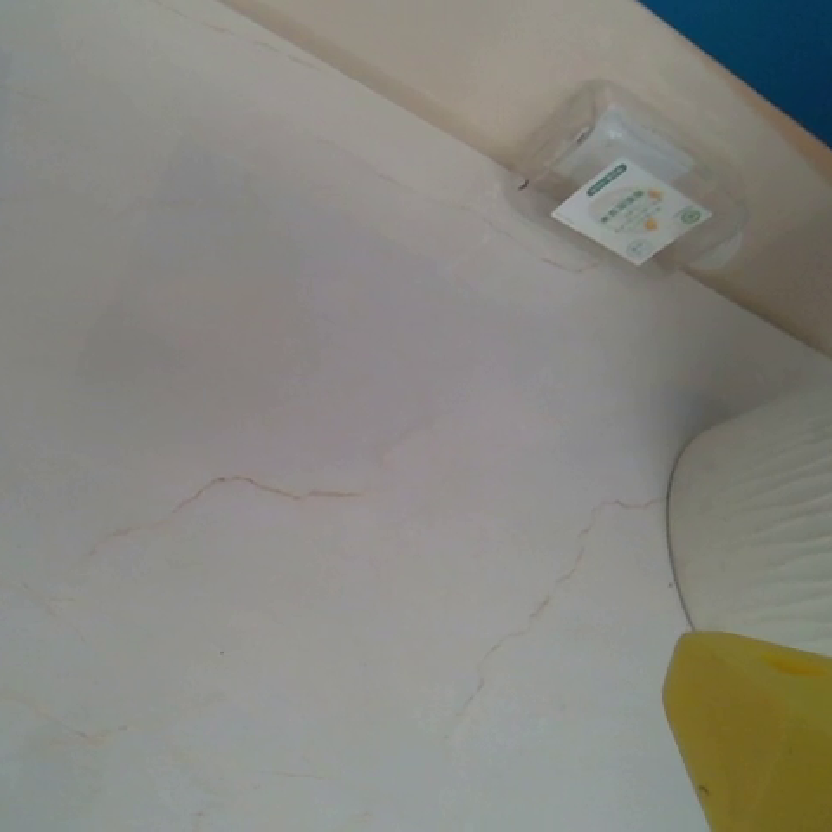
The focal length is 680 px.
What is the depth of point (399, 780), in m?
0.287
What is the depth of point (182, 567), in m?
0.277
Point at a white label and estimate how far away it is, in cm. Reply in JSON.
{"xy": [631, 195], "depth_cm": 44.2}
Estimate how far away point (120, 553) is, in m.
0.267
